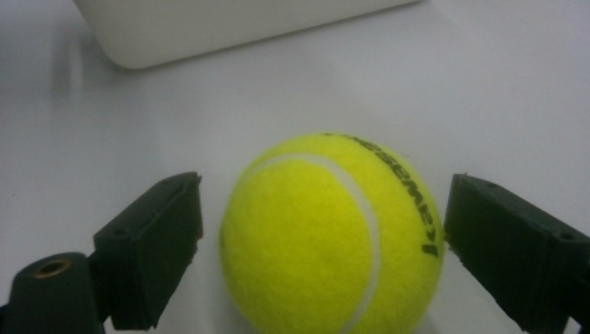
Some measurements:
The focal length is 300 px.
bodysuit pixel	Bodysuit not visible.
pixel of the ball	[327, 244]
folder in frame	False.
